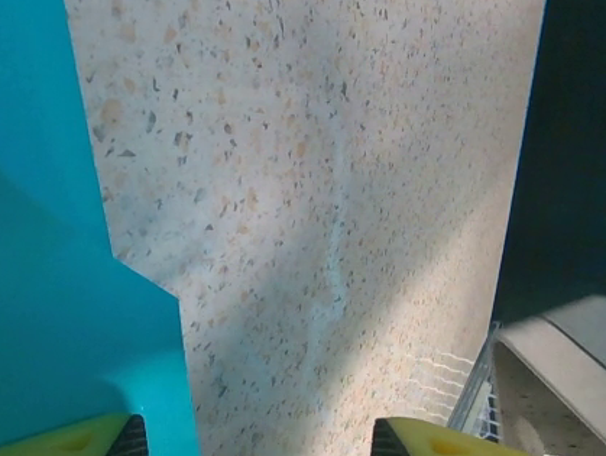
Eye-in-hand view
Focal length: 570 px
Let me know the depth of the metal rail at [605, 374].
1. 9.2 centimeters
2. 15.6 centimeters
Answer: 1
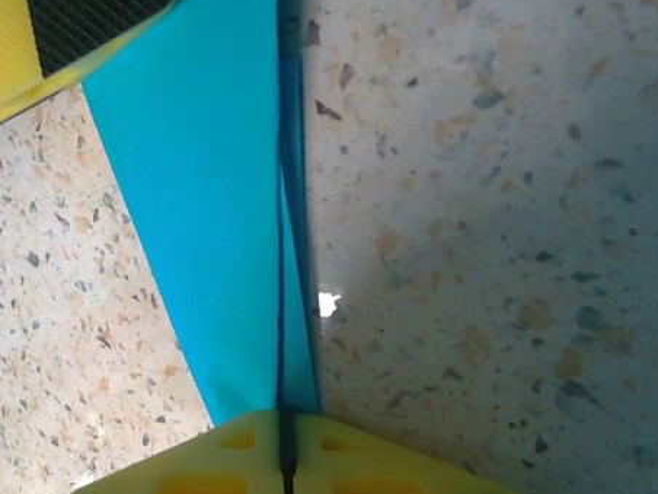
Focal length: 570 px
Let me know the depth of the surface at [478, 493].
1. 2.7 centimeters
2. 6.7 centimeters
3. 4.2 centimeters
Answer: 2
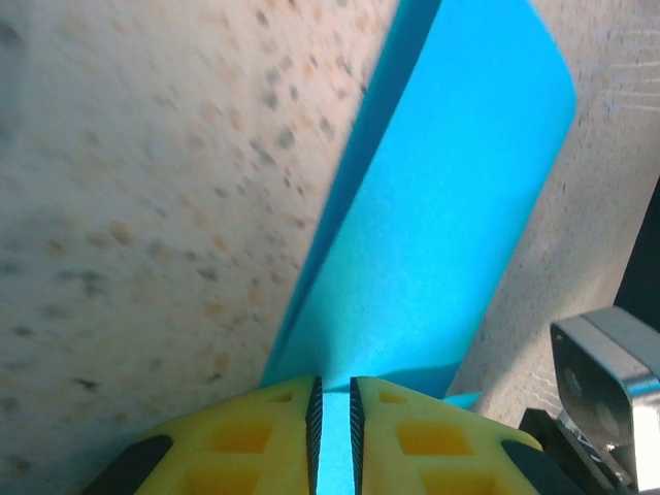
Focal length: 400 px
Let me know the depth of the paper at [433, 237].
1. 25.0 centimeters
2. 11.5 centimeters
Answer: 2
